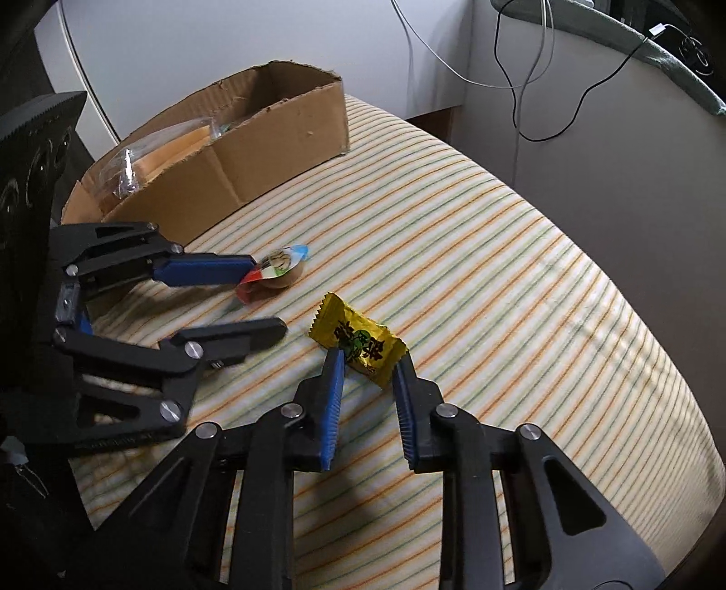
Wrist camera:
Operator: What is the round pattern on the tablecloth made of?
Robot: The cloth has stripes, not a round pattern.
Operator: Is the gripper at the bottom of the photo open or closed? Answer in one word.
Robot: Open
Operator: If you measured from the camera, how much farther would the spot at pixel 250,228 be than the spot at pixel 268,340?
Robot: 4.7 cm
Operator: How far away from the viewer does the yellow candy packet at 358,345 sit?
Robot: 11.8 cm
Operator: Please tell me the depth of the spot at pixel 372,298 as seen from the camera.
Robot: 14.5 cm
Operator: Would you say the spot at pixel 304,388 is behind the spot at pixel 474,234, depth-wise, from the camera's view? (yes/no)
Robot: no
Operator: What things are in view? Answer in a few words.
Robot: Two grippers, two small wrapped items, a cardboard box, a cloth, cables
